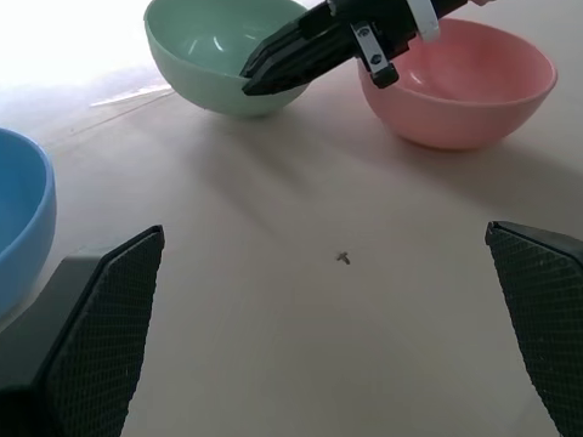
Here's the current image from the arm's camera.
Which of the point at x=46, y=66 and the point at x=388, y=63 is at the front, depth-wise?
The point at x=388, y=63.
Which of the point at x=305, y=28 and the point at x=179, y=21 is at the front, depth-wise?
The point at x=305, y=28.
Which of the point at x=1, y=192 and the point at x=576, y=160 is at the front, depth-wise?
The point at x=1, y=192.
Range to the point at x=473, y=138? Say it as you would aloud.
Thirty centimetres.
How much distance lies between the point at x=388, y=63 and the point at x=473, y=138, point to point? Say it as you would aloud.
Eight centimetres.
